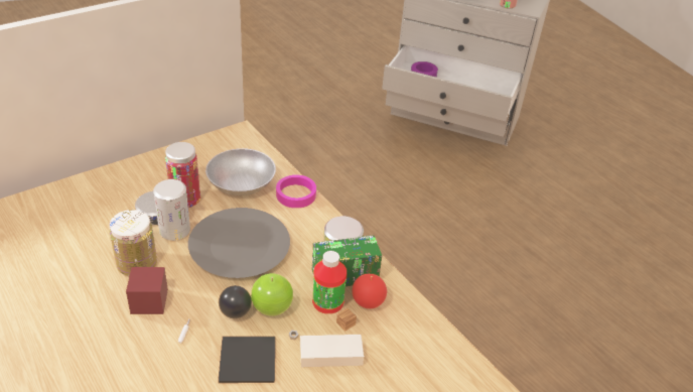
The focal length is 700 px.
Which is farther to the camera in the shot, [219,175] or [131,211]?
[219,175]

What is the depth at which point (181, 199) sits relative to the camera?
1.43 meters

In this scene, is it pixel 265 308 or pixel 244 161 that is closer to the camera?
pixel 265 308

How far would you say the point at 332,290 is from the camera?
4.347ft

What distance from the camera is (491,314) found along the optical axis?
7.793 ft

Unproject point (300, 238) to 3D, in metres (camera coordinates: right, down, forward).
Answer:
(-0.100, 0.092, 1.526)

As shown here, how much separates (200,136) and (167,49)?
248 mm

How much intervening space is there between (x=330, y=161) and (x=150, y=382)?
1.84 m

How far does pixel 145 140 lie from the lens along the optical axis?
175.4cm

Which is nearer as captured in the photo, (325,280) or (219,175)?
(325,280)

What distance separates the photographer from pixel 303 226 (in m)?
1.56

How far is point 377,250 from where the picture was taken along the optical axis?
1400mm

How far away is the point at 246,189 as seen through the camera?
1.57 metres

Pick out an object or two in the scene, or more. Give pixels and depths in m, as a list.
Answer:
- plate (239, 242): 1.498 m
- ball (235, 301): 1.302 m
- can (172, 210): 1.436 m
- bowl (241, 171): 1.685 m

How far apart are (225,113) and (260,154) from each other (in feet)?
0.79

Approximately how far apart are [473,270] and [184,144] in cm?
134.9

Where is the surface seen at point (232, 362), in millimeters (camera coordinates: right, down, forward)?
(-206, 300, 1257)

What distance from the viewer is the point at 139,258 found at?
1.37 m
